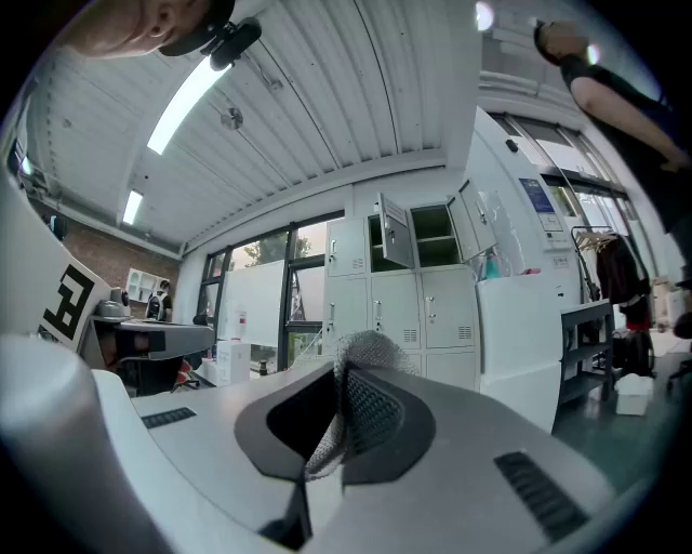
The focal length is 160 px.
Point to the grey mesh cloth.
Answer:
(364, 357)

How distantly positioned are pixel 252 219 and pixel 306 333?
6.840 feet

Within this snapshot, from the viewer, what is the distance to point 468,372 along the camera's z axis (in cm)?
64.8

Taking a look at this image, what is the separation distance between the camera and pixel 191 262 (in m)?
3.08

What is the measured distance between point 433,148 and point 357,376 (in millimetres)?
2371

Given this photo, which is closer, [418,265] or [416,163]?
[418,265]

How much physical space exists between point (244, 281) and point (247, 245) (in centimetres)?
81.9

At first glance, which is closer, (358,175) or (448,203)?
(448,203)

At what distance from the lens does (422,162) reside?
4.972ft

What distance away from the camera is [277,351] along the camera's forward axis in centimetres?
185.7

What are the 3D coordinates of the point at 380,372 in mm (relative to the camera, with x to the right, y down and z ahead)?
(21, 54, 87)

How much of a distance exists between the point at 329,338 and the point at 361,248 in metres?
0.61

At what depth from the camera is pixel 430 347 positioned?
0.76 m

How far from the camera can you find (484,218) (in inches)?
24.86

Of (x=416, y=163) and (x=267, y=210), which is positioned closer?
(x=416, y=163)

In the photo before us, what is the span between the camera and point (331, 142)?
57.95 inches

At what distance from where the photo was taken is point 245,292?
242.9cm

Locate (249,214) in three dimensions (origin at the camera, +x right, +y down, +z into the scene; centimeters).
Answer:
(-152.7, -104.7, 231.0)
